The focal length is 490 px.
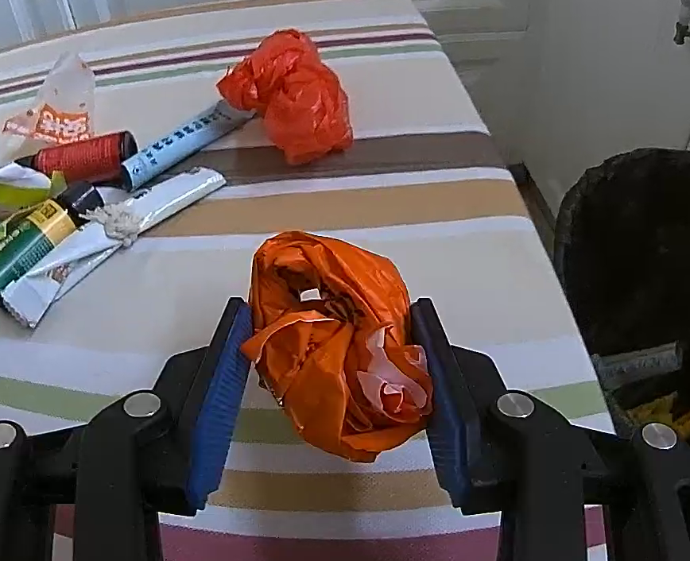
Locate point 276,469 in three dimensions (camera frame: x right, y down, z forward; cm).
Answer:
(-1.9, 5.6, 13.6)

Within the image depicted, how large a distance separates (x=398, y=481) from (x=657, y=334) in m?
0.38

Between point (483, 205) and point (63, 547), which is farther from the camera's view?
point (483, 205)

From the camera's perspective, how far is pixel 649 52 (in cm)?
48.4

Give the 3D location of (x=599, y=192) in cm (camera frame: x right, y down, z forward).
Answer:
(17.8, -5.5, 30.6)

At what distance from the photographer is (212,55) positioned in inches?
12.33

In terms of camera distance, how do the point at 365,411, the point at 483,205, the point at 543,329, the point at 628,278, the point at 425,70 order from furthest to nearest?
1. the point at 628,278
2. the point at 425,70
3. the point at 483,205
4. the point at 543,329
5. the point at 365,411

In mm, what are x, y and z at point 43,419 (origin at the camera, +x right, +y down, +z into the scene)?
(-104, 54, 145)

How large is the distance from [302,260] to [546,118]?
86.6 centimetres

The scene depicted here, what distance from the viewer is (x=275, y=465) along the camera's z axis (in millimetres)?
137

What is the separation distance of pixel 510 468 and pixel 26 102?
38.7 cm

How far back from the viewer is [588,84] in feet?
2.14

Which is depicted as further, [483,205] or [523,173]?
[523,173]

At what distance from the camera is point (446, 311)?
6.57 inches

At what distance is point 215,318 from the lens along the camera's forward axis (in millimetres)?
171

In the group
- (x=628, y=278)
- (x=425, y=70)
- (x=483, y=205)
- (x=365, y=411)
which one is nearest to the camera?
(x=365, y=411)

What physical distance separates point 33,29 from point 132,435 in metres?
0.85

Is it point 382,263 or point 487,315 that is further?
point 487,315

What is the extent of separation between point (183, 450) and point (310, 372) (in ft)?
0.10

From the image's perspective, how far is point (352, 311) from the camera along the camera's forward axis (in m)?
0.11

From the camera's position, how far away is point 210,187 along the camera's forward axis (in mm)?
213

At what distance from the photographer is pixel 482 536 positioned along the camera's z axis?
11.8 cm

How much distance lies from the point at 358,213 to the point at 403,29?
19.6 cm
